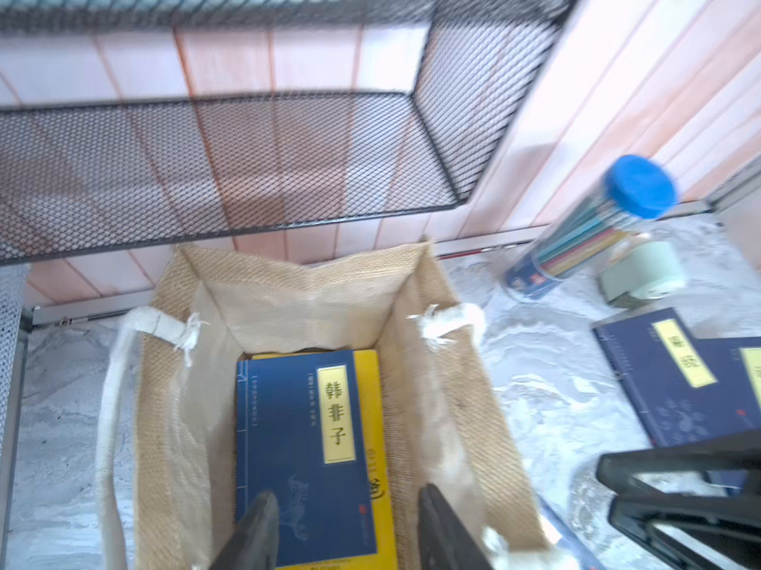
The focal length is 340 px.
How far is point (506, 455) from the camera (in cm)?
19.9
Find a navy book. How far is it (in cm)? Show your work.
Location: (298, 398)
Edges: (236, 466), (364, 451)
Apparent size = √((364 - 236)² + (466 - 451)²) = 129 px
Actual size ≈ 12.7 cm
Depth = focal length × actual size / apparent size = 340 × 12.7 / 129 = 33.5 cm
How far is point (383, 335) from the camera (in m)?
0.344
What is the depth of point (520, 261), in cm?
47.2
